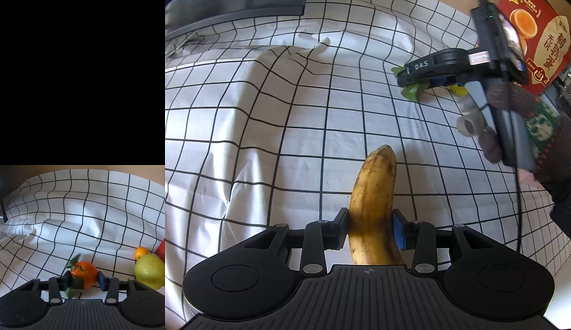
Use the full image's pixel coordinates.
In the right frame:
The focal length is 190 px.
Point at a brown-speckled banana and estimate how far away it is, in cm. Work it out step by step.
Position in the image: (374, 202)
Endpoints: (348, 208), (392, 204)
Span in pixels = √((392 - 348)² + (208 - 204)²) = 44 px
Physical span ≈ 3.3 cm
Depth = focal length · physical span / span in pixels = 190 · 3.3 / 44 = 14.2 cm
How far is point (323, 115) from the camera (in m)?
0.22
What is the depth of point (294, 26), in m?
0.27
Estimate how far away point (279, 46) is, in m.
0.23
